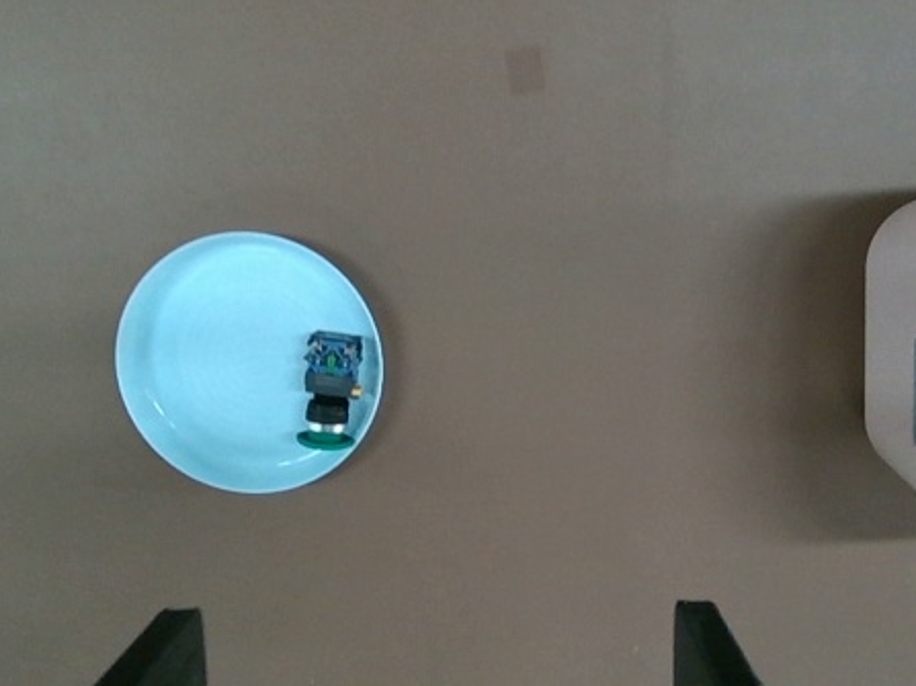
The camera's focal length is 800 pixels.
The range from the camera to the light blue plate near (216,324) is 22 inches.
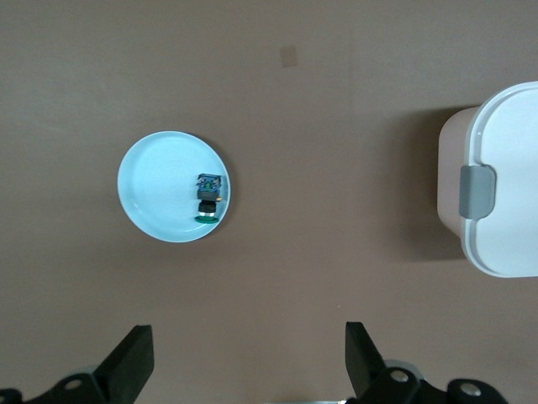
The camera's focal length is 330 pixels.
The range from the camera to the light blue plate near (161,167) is 21 inches.
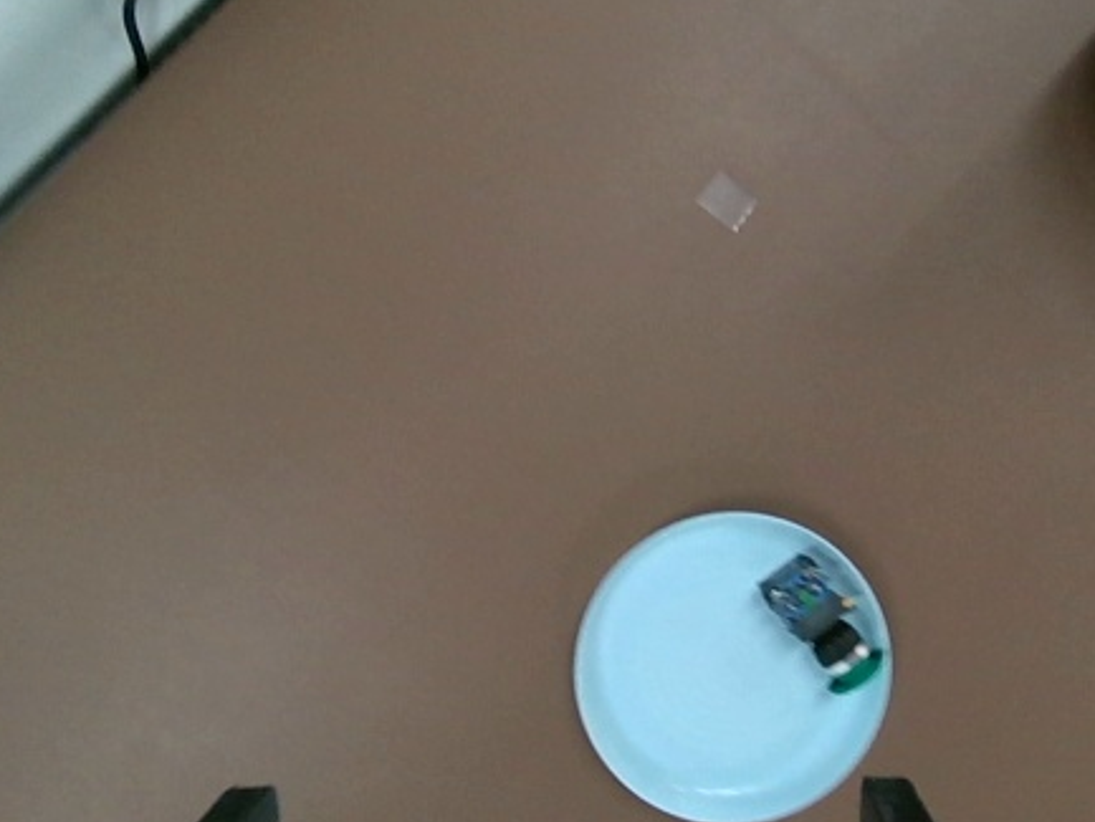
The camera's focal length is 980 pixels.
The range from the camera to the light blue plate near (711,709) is 23 inches.
